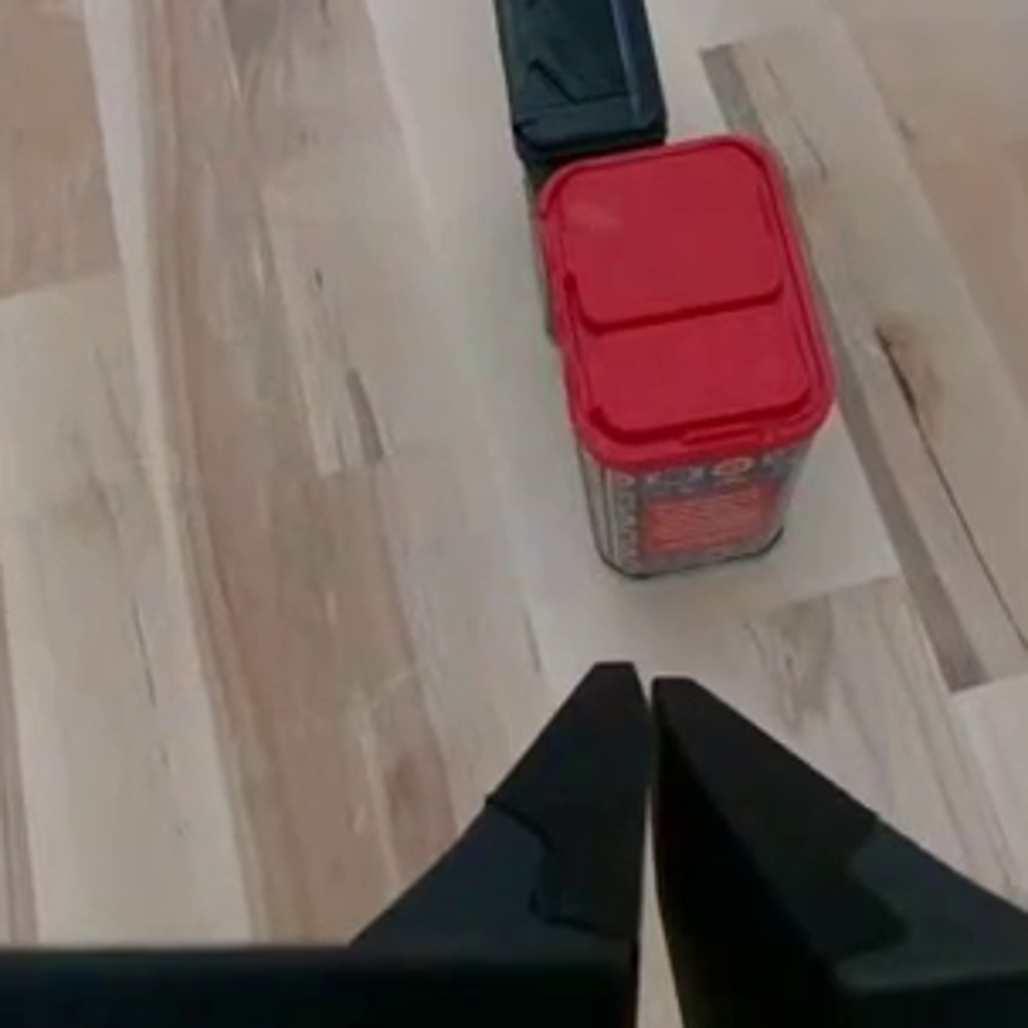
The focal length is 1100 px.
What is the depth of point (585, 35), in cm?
22.4
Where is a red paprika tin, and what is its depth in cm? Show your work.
Pixel: (680, 283)
Edge pixels: (567, 378), (821, 329)
Span in pixels = sqrt((821 - 567)**2 + (378 - 329)**2) = 259 px
True span ~ 4.7 cm
Depth = focal length * true span / span in pixels = 1100 * 4.7 / 259 = 20.0 cm
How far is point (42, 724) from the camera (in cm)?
27.4
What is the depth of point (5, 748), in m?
0.273
